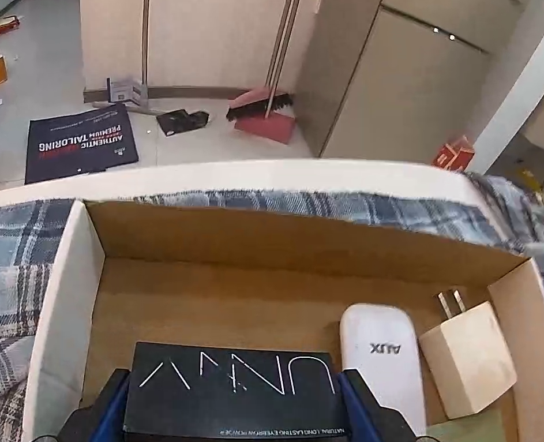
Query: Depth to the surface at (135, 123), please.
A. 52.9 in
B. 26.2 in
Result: A. 52.9 in
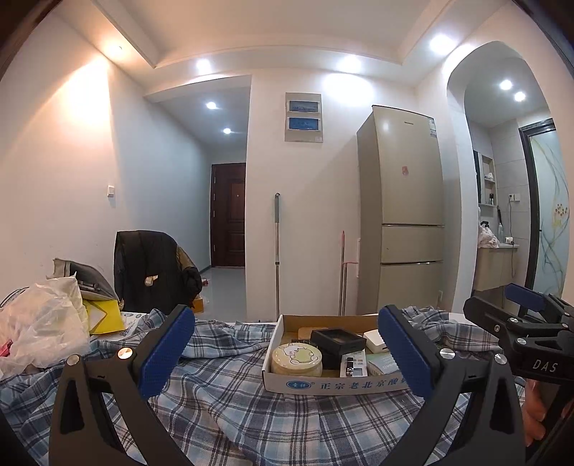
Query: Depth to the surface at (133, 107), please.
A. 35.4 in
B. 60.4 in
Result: B. 60.4 in
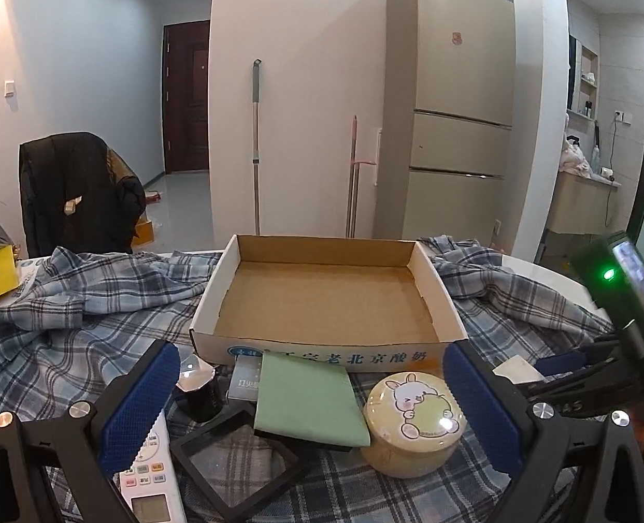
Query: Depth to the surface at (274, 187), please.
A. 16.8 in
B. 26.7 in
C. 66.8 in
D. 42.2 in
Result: C. 66.8 in
